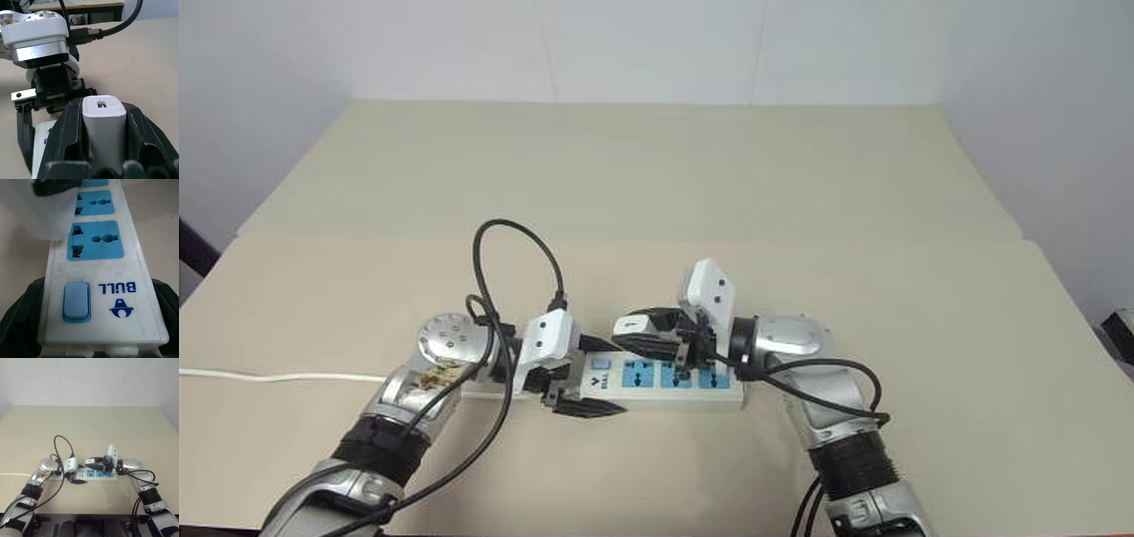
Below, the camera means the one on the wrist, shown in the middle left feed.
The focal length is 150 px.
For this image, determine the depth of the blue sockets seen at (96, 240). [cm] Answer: 9.4 centimetres.
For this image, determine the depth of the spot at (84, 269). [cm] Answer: 7.8 centimetres.
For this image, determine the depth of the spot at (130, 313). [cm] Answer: 6.6 centimetres.
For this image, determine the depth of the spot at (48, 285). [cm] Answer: 7.3 centimetres.
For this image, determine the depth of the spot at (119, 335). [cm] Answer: 6.2 centimetres.
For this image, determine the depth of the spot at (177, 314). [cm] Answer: 6.2 centimetres.
